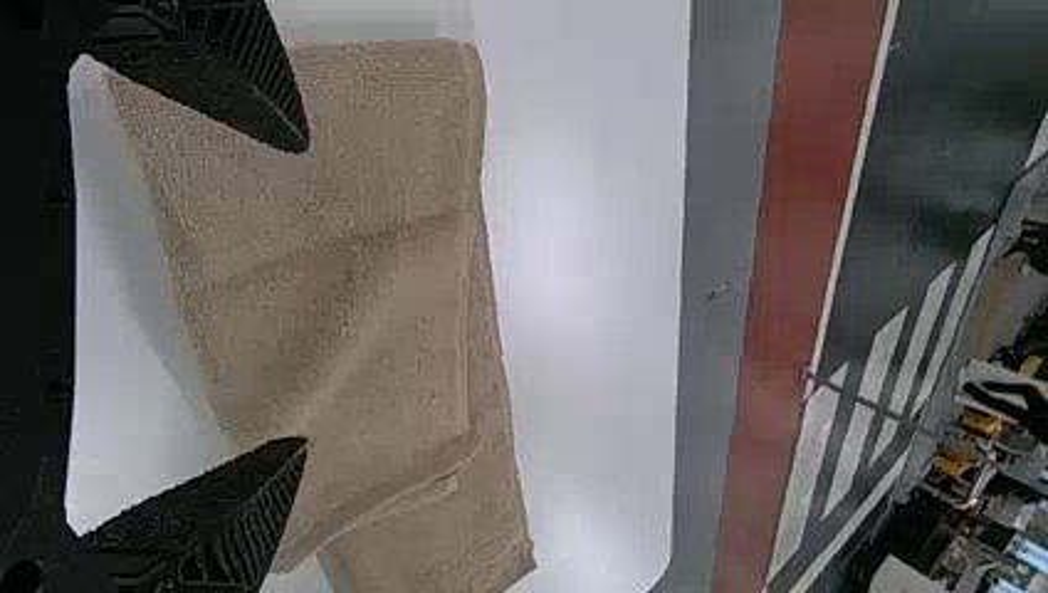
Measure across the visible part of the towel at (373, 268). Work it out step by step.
Actual size ~ 16.6 cm
Edge pixels: (188, 326), (480, 235)
Apparent size = sqrt((480 - 188)**2 + (326 - 235)**2) = 306 px
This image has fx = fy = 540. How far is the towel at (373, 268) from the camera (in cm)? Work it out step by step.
Distance from the camera = focal length * actual size / apparent size = 540 * 16.6 / 306 = 29.3 cm
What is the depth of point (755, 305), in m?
2.451
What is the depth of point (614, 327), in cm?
49.5
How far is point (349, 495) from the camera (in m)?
0.344
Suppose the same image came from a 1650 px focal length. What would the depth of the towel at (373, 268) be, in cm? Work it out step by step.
Distance from the camera = focal length * actual size / apparent size = 1650 * 16.6 / 306 = 89.5 cm
